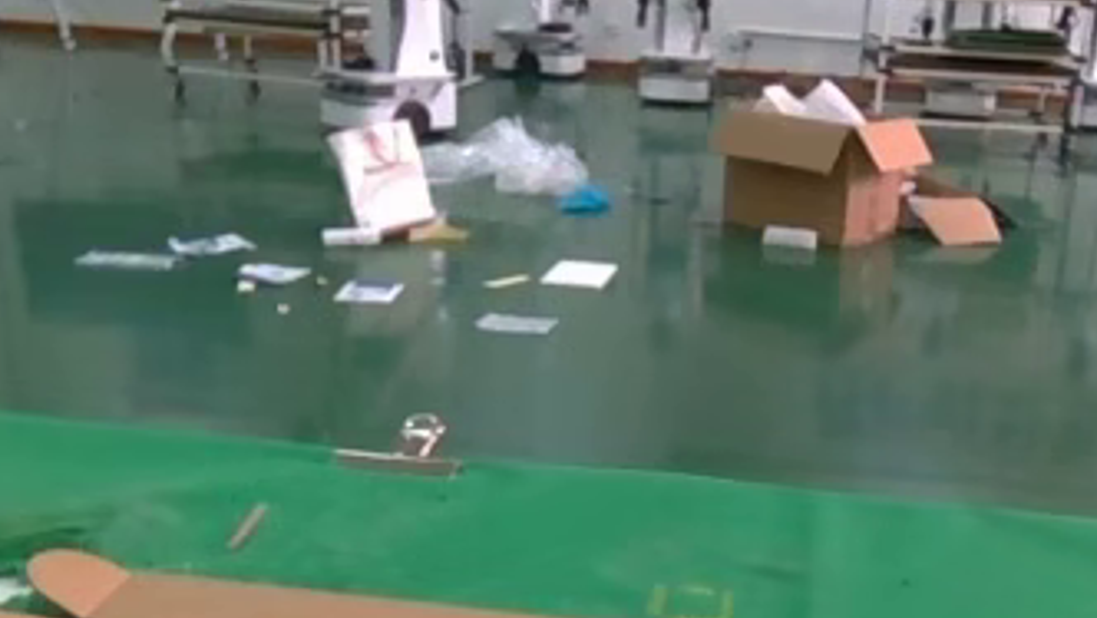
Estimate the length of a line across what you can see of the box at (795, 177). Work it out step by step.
True size ≈ 55.7 cm
Opposite edges: (728, 173), (899, 185)
Size in the image = √((899 − 728)² + (185 − 173)²) = 171 px
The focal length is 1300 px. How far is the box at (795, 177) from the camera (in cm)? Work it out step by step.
Distance from the camera = focal length × true size ÷ size in the image = 1300 × 55.7 ÷ 171 = 423.5 cm
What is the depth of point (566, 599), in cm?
63.3
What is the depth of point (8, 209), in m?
3.874
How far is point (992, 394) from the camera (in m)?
3.080
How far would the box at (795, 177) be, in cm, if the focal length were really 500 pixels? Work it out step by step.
Distance from the camera = focal length × true size ÷ size in the image = 500 × 55.7 ÷ 171 = 162.9 cm
